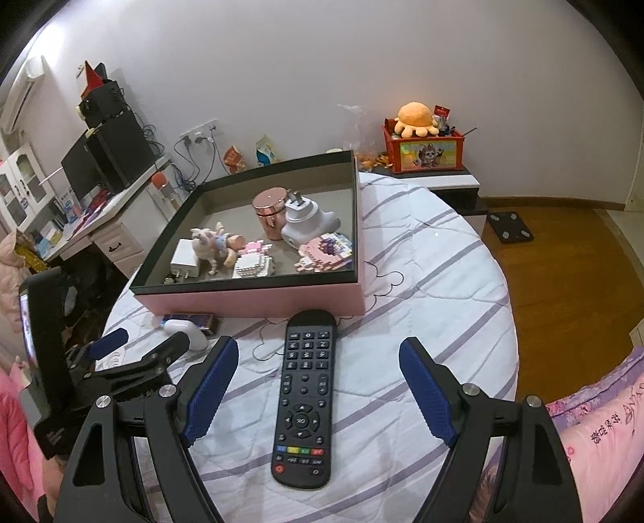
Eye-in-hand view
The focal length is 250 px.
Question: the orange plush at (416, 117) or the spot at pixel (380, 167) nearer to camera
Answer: orange plush at (416, 117)

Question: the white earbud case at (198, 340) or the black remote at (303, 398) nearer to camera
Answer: black remote

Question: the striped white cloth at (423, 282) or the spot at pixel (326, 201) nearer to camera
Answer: striped white cloth at (423, 282)

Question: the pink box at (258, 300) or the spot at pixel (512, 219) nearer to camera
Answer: pink box at (258, 300)

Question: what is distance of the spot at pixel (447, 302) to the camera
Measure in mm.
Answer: 206

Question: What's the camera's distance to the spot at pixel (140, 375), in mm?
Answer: 126

